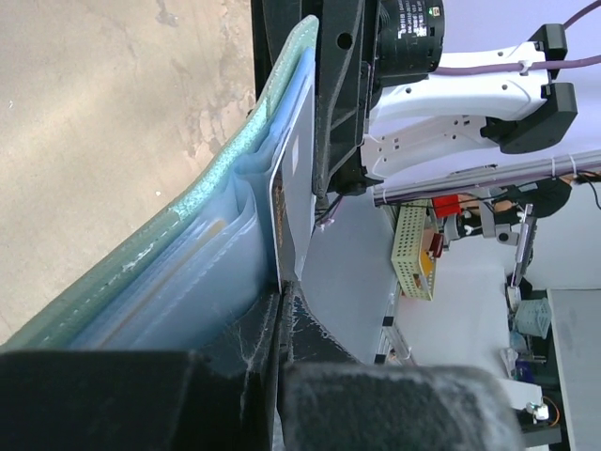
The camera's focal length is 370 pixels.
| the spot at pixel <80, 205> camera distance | 34 centimetres |
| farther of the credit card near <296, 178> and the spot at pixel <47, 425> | the credit card near <296, 178> |
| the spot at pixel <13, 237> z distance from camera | 30 centimetres |
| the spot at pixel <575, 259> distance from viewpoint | 290 centimetres |
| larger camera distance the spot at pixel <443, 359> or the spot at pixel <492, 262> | the spot at pixel <492, 262> |
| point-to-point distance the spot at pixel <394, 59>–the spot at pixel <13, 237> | 33 centimetres |
